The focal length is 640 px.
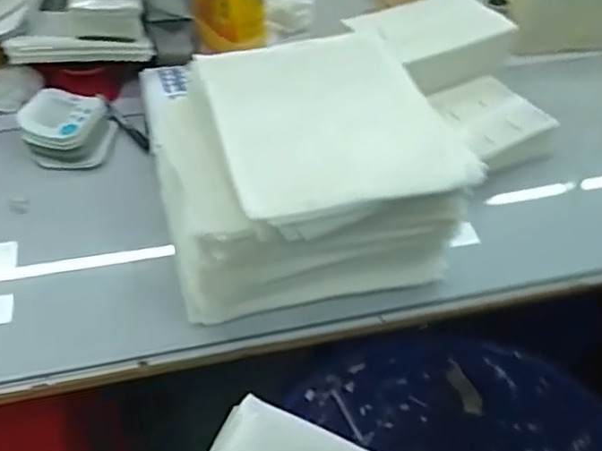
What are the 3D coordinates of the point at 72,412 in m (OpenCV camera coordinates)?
(-0.391, 0.320, 1.069)

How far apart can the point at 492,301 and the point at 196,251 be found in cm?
34.3

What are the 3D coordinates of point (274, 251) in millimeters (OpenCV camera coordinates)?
(-26, 25, 618)

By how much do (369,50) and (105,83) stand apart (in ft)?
1.261

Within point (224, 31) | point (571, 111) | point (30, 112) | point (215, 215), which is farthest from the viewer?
point (571, 111)

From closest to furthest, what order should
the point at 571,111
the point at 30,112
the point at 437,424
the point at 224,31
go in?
the point at 30,112, the point at 224,31, the point at 437,424, the point at 571,111

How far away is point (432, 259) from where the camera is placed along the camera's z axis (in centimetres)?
70.0

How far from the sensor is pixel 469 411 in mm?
949

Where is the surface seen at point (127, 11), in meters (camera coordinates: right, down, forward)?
(-0.225, -0.278, 0.830)

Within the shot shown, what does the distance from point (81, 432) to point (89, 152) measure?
53.1 cm

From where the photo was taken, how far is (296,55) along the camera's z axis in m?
0.708

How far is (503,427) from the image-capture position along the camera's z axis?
3.130 ft

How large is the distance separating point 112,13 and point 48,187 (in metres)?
0.239

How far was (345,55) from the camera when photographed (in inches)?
27.91

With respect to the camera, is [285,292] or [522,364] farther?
[522,364]

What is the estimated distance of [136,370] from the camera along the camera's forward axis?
0.651 metres

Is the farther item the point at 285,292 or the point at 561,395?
the point at 561,395

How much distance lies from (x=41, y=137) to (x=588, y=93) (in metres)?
0.861

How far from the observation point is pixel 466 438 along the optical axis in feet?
3.279

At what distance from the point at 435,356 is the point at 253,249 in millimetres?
426

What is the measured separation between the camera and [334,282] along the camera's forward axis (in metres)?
0.685

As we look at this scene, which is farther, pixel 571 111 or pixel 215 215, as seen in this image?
pixel 571 111

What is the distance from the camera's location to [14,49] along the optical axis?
826 millimetres
